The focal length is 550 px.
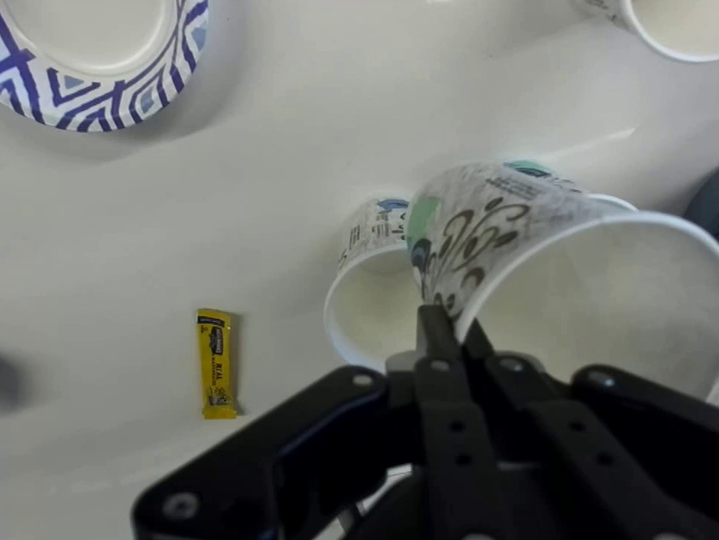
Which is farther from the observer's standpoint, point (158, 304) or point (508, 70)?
point (158, 304)

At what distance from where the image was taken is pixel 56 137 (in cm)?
35.8

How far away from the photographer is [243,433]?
0.336 ft

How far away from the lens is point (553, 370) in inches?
7.97

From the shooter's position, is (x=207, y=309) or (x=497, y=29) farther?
(x=207, y=309)

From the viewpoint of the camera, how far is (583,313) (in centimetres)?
19.9

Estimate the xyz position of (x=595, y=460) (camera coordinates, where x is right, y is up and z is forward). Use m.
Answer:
(0.038, -0.031, 0.089)

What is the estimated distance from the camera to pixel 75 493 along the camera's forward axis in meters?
0.52

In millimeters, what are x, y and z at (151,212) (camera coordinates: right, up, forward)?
(-147, 41, 387)

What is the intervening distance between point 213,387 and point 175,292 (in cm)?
9.0

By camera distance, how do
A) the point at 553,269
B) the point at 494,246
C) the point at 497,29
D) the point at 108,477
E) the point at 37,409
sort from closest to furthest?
the point at 494,246 < the point at 553,269 < the point at 497,29 < the point at 37,409 < the point at 108,477

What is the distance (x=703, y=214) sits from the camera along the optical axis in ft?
1.22

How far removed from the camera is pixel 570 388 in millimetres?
124

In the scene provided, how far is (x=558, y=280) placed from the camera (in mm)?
203

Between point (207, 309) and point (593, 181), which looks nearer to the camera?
point (593, 181)

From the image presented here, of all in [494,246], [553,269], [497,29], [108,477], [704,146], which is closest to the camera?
[494,246]

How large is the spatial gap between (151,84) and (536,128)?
24.6 centimetres

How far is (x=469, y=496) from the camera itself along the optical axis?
79mm

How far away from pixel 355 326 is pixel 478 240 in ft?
0.59

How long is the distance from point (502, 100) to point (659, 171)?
0.13m

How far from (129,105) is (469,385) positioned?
28.0 centimetres

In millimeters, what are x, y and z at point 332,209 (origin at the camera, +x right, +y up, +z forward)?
(-20, 43, 393)
